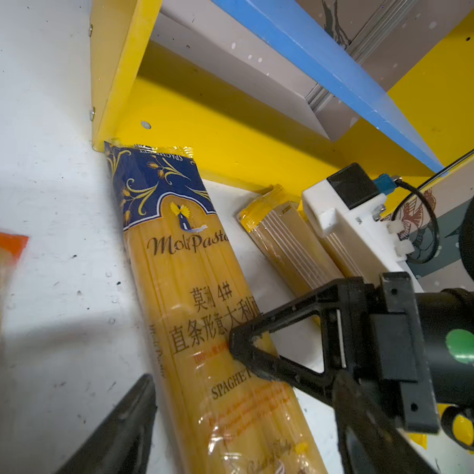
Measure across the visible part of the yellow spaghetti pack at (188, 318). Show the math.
Actual span ≈ 7.3 cm
Endpoints: (149, 335), (250, 293)
Span in pixels = √((250 - 149)² + (335 - 293)²) = 109 px
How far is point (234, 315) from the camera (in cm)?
18.1
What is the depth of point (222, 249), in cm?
20.6
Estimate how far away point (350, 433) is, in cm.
8.1
